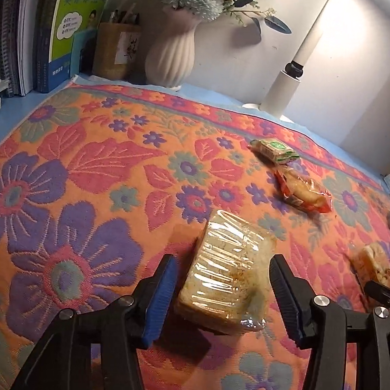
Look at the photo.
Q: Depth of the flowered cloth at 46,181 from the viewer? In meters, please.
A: 0.165
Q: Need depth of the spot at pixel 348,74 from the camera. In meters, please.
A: 0.356
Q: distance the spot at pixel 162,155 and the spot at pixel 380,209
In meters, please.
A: 0.442
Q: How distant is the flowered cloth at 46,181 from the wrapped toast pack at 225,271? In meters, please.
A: 0.176
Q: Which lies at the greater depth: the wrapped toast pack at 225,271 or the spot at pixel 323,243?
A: spot at pixel 323,243
